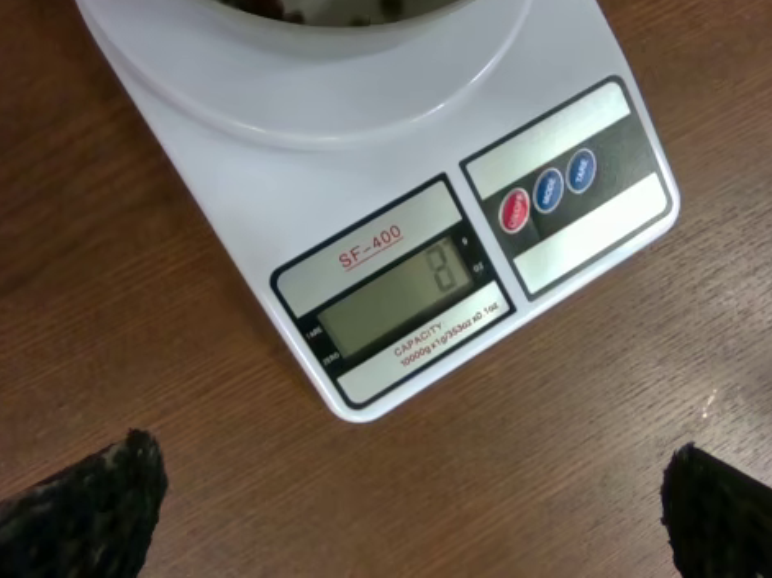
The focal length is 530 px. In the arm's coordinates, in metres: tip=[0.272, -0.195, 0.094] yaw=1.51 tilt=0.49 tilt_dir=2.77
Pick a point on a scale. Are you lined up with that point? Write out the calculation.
Scale: at (420, 162)
Going straight down, the gripper lands at: (379, 384)
Offset right in the picture ≈ 0.012 m
Offset up in the picture ≈ 0.075 m
Picture right, in the arm's axes = (cos(yaw), sin(yaw)) = (cos(1.51), sin(1.51)) = (0.061, 0.998)
Picture up, in the arm's axes = (-sin(yaw), cos(yaw)) = (-0.998, 0.061)
Move = offset right × picture right + offset up × picture up = 0.012 × (0.061, 0.998) + 0.075 × (-0.998, 0.061) = (-0.074, 0.017) m
Goal = tip + move = (0.272, -0.195) + (-0.074, 0.017) = (0.198, -0.178) m
Distance to move = √((-0.074)² + 0.017²) = 0.076 m
Lined up (within 0.02 m)? 0.076 ≥ 0.02, so no
